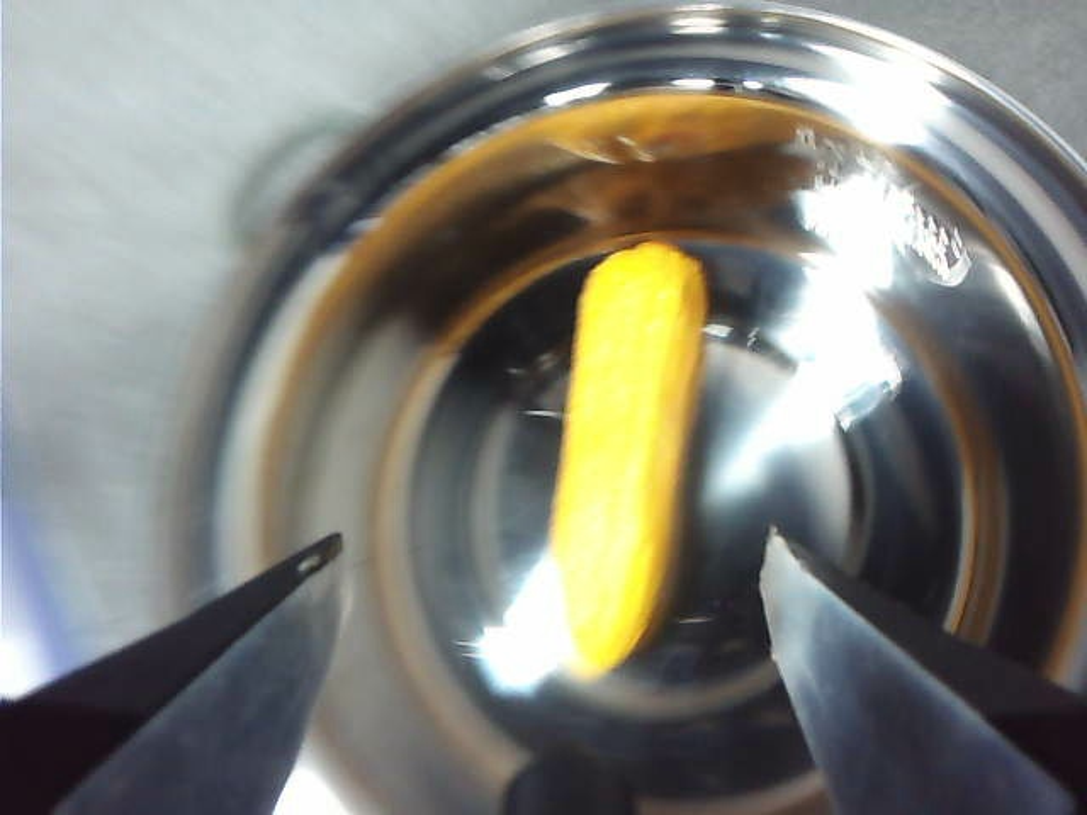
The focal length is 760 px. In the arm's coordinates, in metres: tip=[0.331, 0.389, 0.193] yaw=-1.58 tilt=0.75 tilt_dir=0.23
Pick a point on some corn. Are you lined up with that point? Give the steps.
Corn: pixel (632, 442)
Going straight down, the gripper lands at: (618, 603)
Offset right in the image ≈ 0.006 m
Offset up in the image ≈ 0.046 m
Image right, in the arm's axes = (cos(yaw), sin(yaw)) = (cos(-1.58), sin(-1.58)) = (-0.009, -1.000)
Image up, in the arm's axes = (-sin(yaw), cos(yaw)) = (1.000, -0.009)
Move = offset right × image right + offset up × image up = 0.006 × (-0.009, -1.000) + 0.046 × (1.000, -0.009) = (0.046, -0.006) m
New position = tip + move = (0.331, 0.389) + (0.046, -0.006) = (0.377, 0.383) m
Length of the move = √(0.046² + (-0.006)²) = 0.046 m
Lined up (within 0.02 m)? 0.046 ≥ 0.02, so no
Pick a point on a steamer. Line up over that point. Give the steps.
Steamer: pixel (1002, 223)
Going straight down, the gripper lands at: (618, 603)
Offset right in the image ≈ 0.099 m
Offset up in the image ≈ 0.086 m
Image right, in the arm's axes = (cos(yaw), sin(yaw)) = (cos(-1.58), sin(-1.58)) = (-0.009, -1.000)
Image up, in the arm's axes = (-sin(yaw), cos(yaw)) = (1.000, -0.009)
Move = offset right × image right + offset up × image up = 0.099 × (-0.009, -1.000) + 0.086 × (1.000, -0.009) = (0.085, -0.100) m
New position = tip + move = (0.331, 0.389) + (0.085, -0.100) = (0.416, 0.289) m
Length of the move = √(0.085² + (-0.100)²) = 0.131 m
Lined up before moving (within 0.02 m)? 0.131 ≥ 0.02, so no
